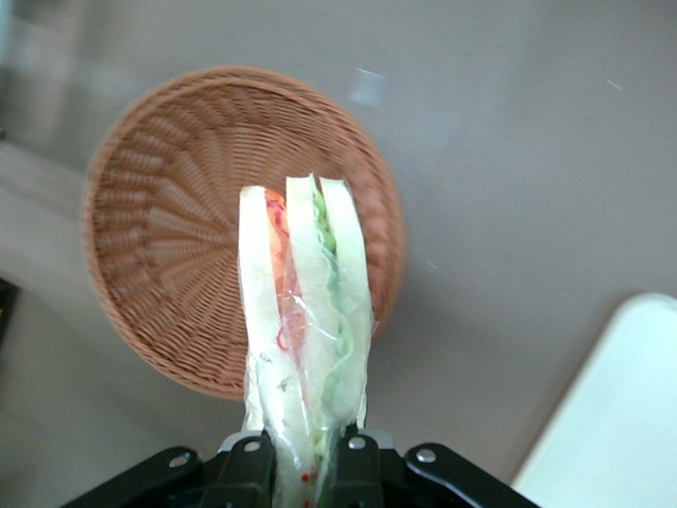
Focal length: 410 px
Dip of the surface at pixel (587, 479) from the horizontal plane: 1 degree
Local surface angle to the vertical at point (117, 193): 32 degrees
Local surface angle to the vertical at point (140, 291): 30 degrees
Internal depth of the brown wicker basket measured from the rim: 2.0 inches
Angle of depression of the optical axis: 79 degrees
